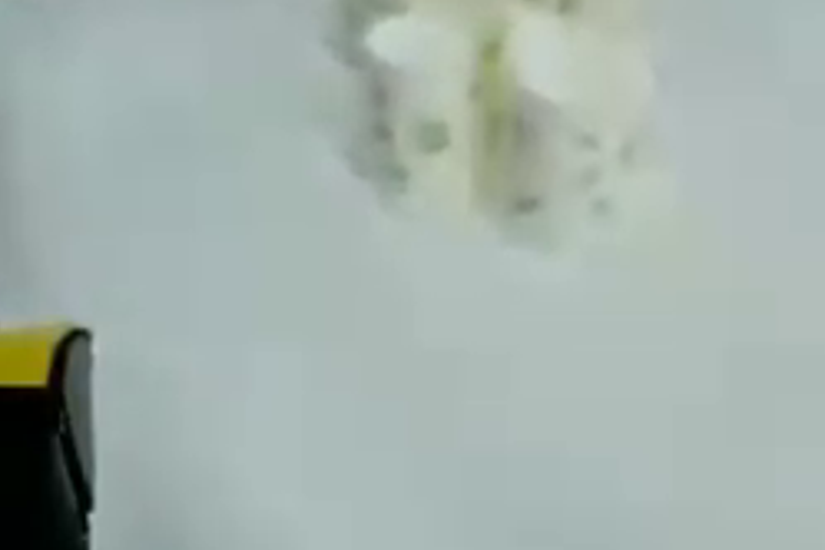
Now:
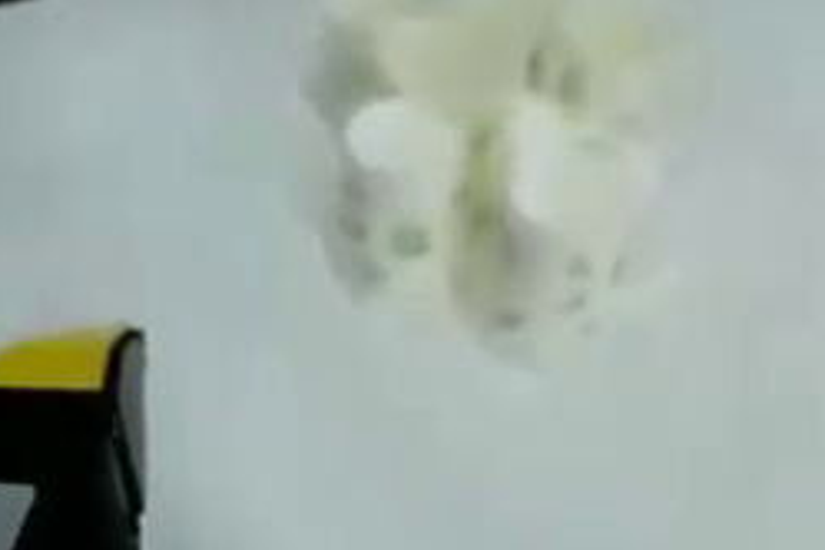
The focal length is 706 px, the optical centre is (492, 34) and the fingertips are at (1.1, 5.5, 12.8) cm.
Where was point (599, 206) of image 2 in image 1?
[605, 96]
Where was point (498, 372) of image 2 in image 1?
[517, 268]
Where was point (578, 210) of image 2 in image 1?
[585, 97]
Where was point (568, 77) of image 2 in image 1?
out of view
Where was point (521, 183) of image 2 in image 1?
[530, 72]
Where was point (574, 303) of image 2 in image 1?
[588, 178]
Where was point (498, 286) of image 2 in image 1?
[515, 173]
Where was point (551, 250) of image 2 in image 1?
[562, 127]
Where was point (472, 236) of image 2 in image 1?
[488, 136]
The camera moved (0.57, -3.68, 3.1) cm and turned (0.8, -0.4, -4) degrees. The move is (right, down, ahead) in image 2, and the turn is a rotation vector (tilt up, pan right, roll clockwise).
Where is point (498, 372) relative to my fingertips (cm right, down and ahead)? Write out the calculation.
In image 1: (517, 268)
Lens distortion: too large to triangulate
Estimated depth ≈ 28.4 cm
Right of the camera ≈ 0.3 cm
Down from the camera ≈ 14.8 cm
From the fingertips = (right, down, depth) − fingertips = (0.3, 14.8, 28.4) − (1.1, 5.5, 12.8) = (-0.8, 9.3, 15.6) cm
Is that point where the fingertips would close? no
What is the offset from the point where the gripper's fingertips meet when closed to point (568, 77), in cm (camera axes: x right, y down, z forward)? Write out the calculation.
In image 1: out of view, so can't triangulate
Estimated depth ≈ 37.5 cm
Right of the camera = (x − centre x) × depth ÷ focal length = (568 − 492) × 37.5 ÷ 706 = 4.0 cm
Down from the camera = (y − centre y) × depth ÷ focal length = (77 − 34) × 37.5 ÷ 706 = 2.3 cm
From the fingertips = (right, down, depth) − fingertips = (4.0, 2.3, 37.5) − (1.1, 5.5, 12.8) = (2.9, -3.2, 24.7) cm
Is that point where the fingertips would close? no
